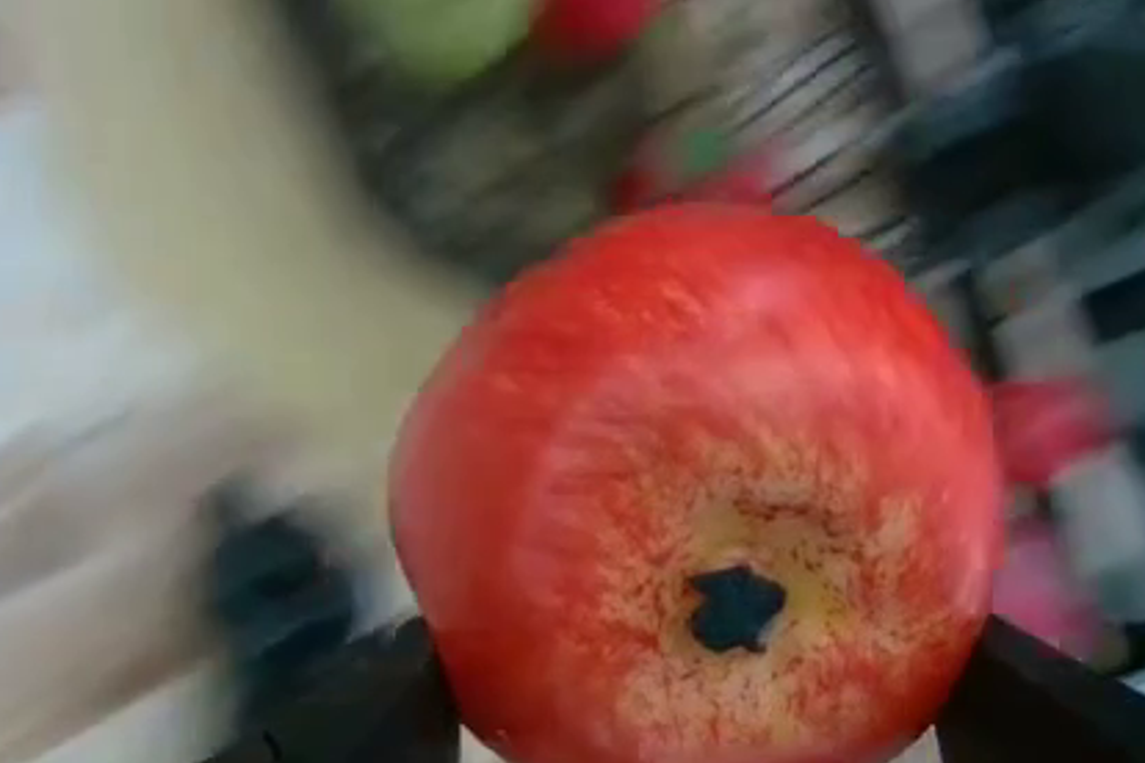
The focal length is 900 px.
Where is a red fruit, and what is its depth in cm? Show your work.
Position in the image: (695, 474)
Edges: (432, 625), (985, 406)
Apparent size = sqrt((985 - 432)^2 + (625 - 406)^2) = 595 px
Actual size ≈ 6.0 cm
Distance = focal length * actual size / apparent size = 900 * 6.0 / 595 = 9.1 cm
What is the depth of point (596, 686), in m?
0.087
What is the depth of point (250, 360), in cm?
30.4
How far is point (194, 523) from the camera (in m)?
0.285
